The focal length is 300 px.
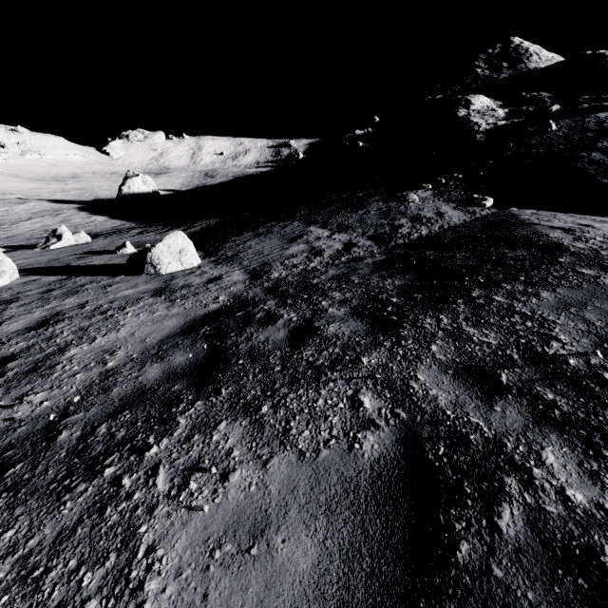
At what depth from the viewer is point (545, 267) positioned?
466cm

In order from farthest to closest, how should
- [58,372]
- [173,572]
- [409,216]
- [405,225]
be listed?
[409,216] > [405,225] > [58,372] > [173,572]

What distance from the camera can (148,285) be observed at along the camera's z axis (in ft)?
23.9

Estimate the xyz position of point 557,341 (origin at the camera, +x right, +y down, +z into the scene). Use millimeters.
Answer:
(2463, 365, 2957)

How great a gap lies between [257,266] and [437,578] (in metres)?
7.15

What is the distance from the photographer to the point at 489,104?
23156mm

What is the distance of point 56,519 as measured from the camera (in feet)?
6.33

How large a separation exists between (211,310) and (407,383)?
12.4 feet

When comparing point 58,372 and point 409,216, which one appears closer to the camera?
point 58,372

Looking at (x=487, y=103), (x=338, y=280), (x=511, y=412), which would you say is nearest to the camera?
(x=511, y=412)

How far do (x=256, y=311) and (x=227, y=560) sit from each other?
11.8 feet

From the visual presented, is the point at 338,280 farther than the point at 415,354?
Yes

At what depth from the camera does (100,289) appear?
7312 mm

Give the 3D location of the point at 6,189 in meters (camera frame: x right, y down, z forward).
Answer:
(-64.41, -24.76, 65.75)

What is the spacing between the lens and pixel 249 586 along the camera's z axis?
59.4 inches

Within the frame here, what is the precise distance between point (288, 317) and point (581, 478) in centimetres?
338

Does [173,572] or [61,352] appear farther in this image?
[61,352]

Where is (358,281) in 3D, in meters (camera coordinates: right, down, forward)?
(1.03, -0.42, 5.73)

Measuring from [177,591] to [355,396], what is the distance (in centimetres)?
167

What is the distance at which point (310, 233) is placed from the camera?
34.5 ft

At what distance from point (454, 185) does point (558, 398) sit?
44.8 feet

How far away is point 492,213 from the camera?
10.6 meters

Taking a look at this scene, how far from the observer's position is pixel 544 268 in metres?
4.63
